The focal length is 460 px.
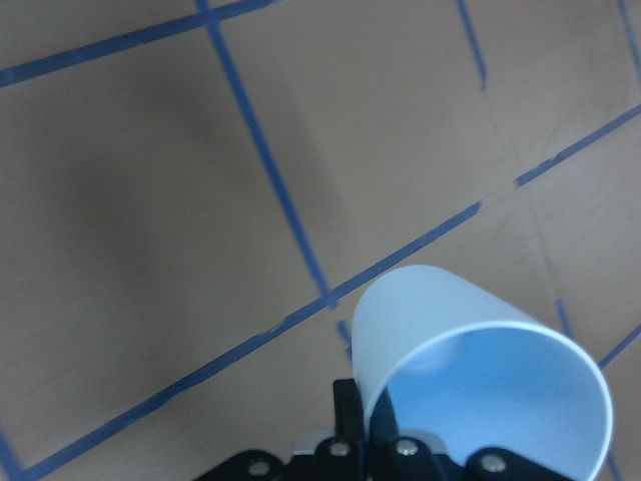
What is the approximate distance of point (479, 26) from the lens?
46.6 centimetres

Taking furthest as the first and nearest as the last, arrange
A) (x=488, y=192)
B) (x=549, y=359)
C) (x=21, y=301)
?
(x=488, y=192) → (x=21, y=301) → (x=549, y=359)

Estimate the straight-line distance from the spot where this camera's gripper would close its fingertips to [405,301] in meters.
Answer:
0.041

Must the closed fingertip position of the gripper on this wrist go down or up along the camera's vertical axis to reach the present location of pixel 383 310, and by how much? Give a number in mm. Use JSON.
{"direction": "up", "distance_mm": 32}

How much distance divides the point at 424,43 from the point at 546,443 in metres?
0.380

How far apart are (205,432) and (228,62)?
0.283m

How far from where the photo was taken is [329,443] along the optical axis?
11.5 cm

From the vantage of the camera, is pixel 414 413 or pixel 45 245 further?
pixel 45 245

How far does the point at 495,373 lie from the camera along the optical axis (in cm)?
18.6

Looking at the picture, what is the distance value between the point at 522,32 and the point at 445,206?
8.46 inches

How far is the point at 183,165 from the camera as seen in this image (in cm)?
34.5

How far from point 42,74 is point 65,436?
242 millimetres

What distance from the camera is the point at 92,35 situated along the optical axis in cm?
32.0

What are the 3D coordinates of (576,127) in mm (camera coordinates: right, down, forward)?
(287, -130, 526)

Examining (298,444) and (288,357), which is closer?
(298,444)

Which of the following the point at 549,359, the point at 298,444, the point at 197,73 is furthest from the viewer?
the point at 197,73

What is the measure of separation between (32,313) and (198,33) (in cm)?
23.1

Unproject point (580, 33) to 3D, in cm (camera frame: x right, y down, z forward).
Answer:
(29.4, -23.9, 52.9)

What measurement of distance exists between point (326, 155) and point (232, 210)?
0.308 ft

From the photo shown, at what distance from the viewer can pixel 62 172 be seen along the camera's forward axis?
12.27 inches

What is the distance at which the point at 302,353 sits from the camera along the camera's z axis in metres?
0.383

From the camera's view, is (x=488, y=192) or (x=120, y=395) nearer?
(x=120, y=395)

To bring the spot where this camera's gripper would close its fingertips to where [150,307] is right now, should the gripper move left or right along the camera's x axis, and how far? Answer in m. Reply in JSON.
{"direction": "left", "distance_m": 0.136}

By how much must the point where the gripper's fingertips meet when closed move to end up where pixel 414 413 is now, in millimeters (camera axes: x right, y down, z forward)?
(26, 14, 34)

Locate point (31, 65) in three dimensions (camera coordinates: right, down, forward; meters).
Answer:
(-0.193, -0.117, 0.305)

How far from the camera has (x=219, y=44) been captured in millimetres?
358

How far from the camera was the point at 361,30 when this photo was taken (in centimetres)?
40.9
